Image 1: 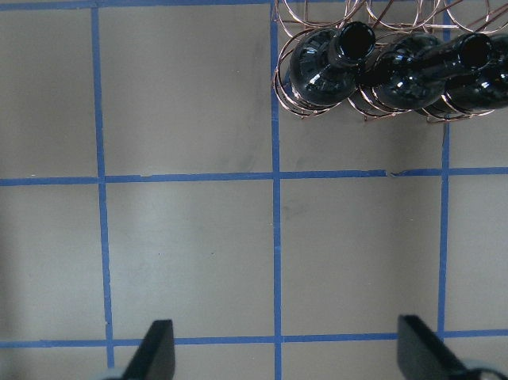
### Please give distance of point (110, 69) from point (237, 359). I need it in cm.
44.9

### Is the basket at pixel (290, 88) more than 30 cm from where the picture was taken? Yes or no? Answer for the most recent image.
Yes.

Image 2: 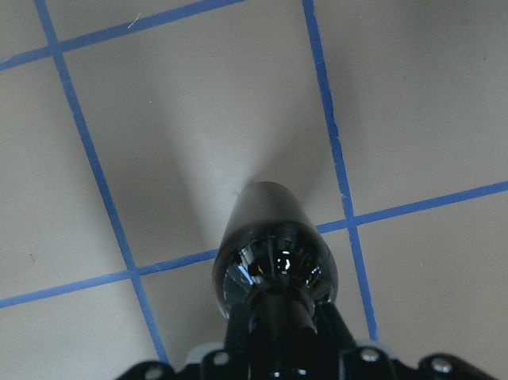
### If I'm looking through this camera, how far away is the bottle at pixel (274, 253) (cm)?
19.1

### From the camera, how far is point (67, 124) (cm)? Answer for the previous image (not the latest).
50.6

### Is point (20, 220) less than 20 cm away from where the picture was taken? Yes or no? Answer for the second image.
No.

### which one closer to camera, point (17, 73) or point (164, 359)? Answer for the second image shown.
point (17, 73)

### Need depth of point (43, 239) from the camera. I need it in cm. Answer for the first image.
52.0

